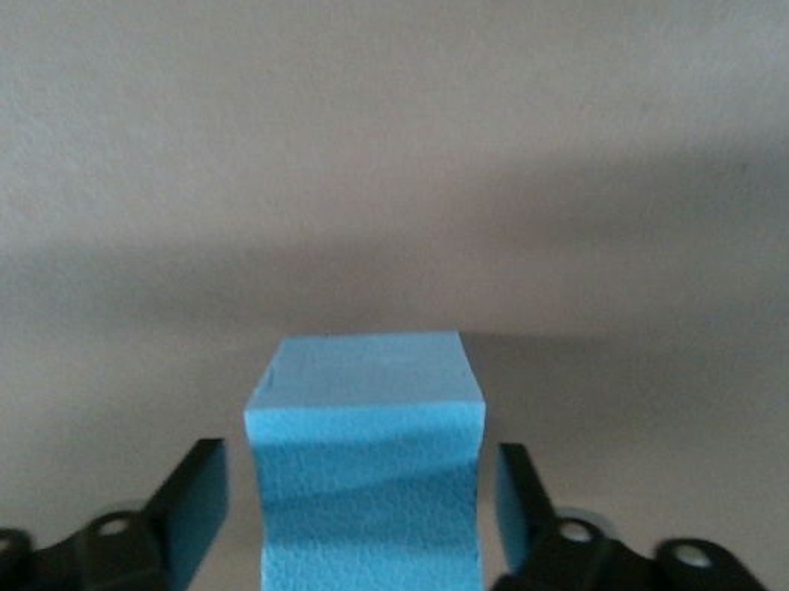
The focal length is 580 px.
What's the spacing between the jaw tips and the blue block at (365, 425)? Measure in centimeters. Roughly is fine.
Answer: 4 centimeters.
